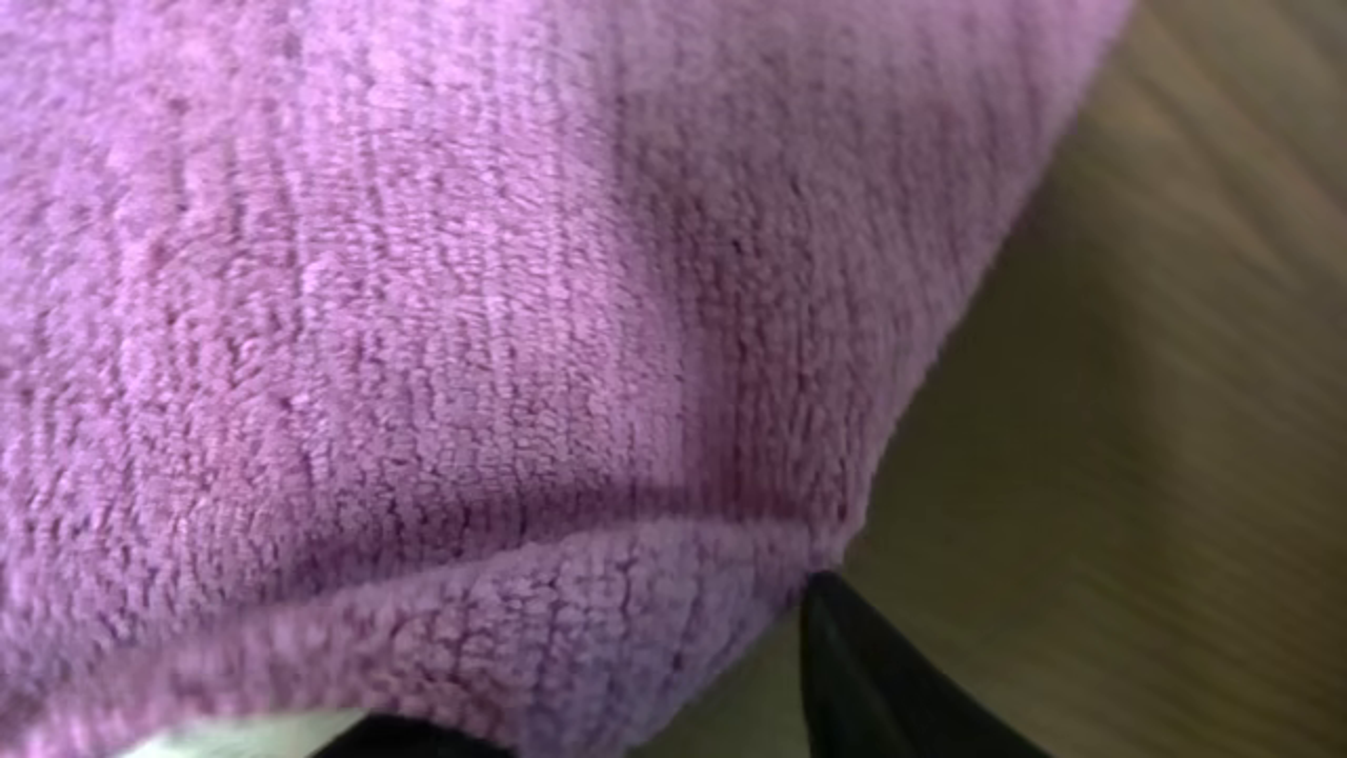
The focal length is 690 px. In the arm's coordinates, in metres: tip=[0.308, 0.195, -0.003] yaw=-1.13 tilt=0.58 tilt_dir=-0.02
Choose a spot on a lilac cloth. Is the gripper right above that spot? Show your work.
Lilac cloth: pixel (489, 276)
Where the gripper would land: (660, 621)
Error right in the picture ≈ -0.025 m
Error up in the picture ≈ 0.048 m
Picture right, in the arm's axes = (cos(yaw), sin(yaw)) = (cos(-1.13), sin(-1.13)) = (0.427, -0.904)
Picture up, in the arm's axes = (-sin(yaw), cos(yaw)) = (0.904, 0.427)
Move = error right × picture right + error up × picture up = -0.025 × (0.427, -0.904) + 0.048 × (0.904, 0.427) = (0.033, 0.043) m
Goal = tip + move = (0.308, 0.195) + (0.033, 0.043) = (0.341, 0.238) m
Length of the move = √(0.033² + 0.043²) = 0.054 m
Lined up (within 0.02 m)? 0.054 ≥ 0.02, so no
